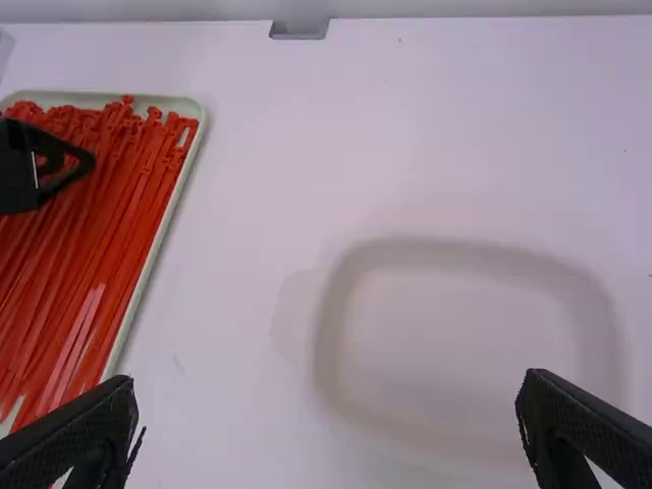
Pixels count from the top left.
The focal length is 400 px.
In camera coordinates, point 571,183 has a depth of 31.4 cm.
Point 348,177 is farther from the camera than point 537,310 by 7.2 cm.
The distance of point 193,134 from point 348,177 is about 16.3 cm.
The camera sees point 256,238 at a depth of 34.0 cm.
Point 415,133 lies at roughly 35.6 cm from the camera.
